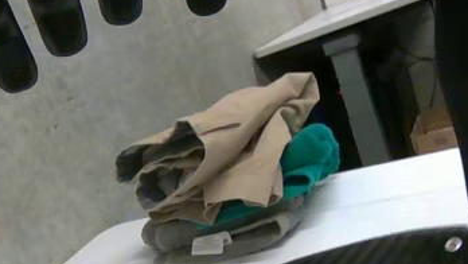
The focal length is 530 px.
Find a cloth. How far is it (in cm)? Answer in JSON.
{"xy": [215, 156], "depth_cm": 56.7}
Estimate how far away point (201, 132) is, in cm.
55.9
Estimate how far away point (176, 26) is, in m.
1.369
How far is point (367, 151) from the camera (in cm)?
178.0
